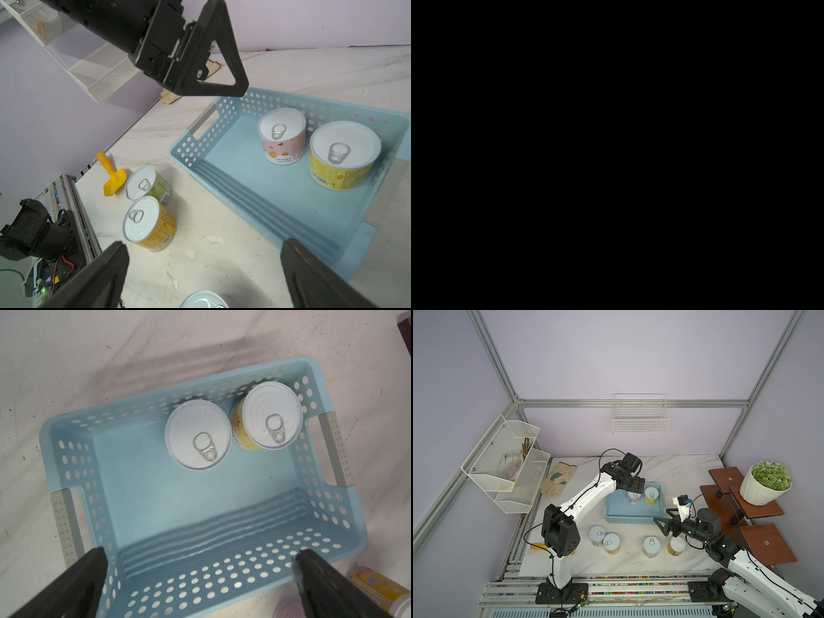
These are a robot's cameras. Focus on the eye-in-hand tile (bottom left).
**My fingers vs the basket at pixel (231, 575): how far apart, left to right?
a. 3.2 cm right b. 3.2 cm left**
a.

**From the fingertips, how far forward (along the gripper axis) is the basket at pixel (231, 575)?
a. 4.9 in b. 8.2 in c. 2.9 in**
c.

